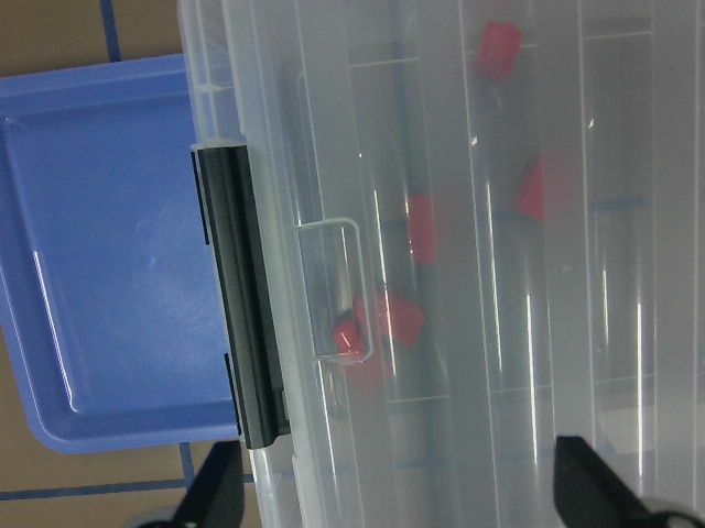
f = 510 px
camera to point [33, 408] distance pls
(Unit: inches) 18.0 in
camera to point [82, 216] distance pls
(Unit: inches) 17.4 in
camera to point [97, 506] distance pls
(Unit: inches) 19.9 in
camera to point [51, 322] distance pls
(Unit: inches) 18.2 in
camera to point [240, 353] distance pls
(Unit: inches) 11.4 in
camera to point [257, 454] distance pls
(Unit: inches) 12.0 in
